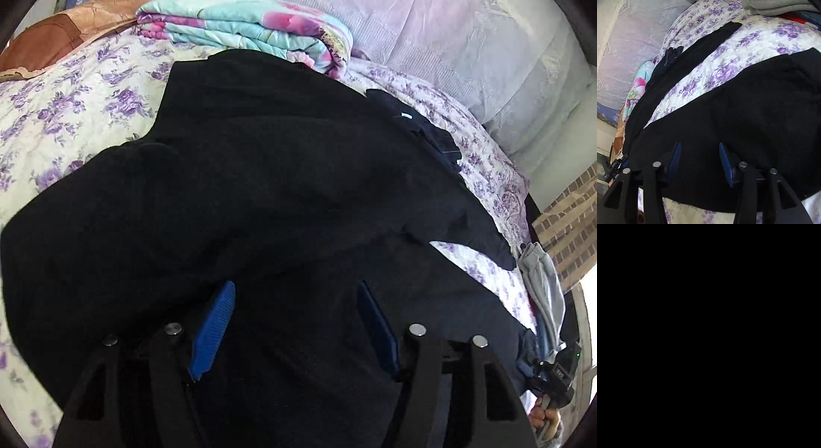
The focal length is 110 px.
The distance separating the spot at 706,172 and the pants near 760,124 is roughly 0.079 meters.
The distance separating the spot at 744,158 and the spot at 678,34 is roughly 0.721 meters.
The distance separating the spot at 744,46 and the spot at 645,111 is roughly 0.384 meters.
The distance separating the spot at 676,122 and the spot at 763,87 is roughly 0.148 meters.
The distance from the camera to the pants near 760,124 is 0.090 meters.
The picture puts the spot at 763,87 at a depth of 0.098 meters.
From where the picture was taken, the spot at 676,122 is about 0.182 meters away.
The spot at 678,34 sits 0.521 meters from the camera.
